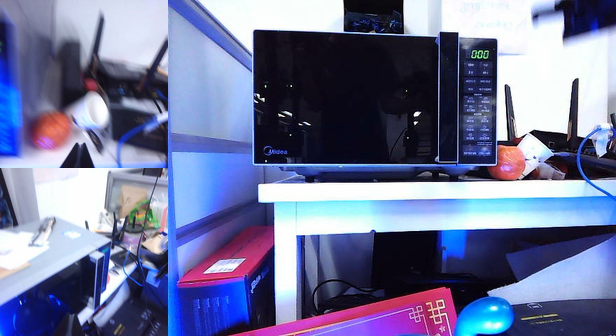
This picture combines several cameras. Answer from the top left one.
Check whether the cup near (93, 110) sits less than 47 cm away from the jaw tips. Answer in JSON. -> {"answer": true}
